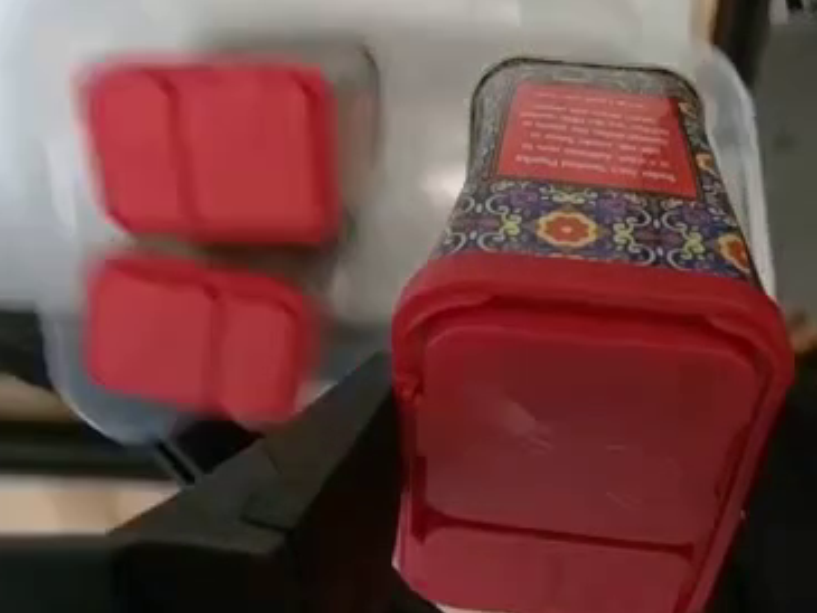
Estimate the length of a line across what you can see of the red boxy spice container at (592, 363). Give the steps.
Actual size ≈ 4.6 cm
Edge pixels: (392, 337), (788, 349)
Apparent size = √((788 - 392)² + (349 - 337)²) = 396 px
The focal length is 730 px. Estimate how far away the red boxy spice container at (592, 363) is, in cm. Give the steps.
Distance from the camera = focal length · actual size / apparent size = 730 · 4.6 / 396 = 8.5 cm
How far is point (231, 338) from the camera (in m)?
0.217
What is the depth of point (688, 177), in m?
0.114
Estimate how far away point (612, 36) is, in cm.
27.4
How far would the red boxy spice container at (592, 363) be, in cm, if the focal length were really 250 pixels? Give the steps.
Distance from the camera = focal length · actual size / apparent size = 250 · 4.6 / 396 = 2.9 cm
